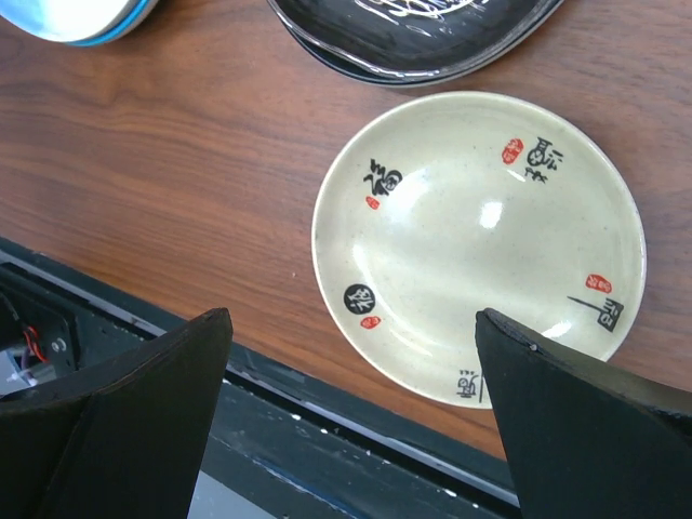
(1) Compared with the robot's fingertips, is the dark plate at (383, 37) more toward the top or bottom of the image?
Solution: Top
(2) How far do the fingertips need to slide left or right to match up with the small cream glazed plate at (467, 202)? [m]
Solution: 0.054 meters right
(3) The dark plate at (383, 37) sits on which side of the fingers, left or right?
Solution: Right
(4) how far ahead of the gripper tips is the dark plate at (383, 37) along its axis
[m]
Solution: 0.101 meters
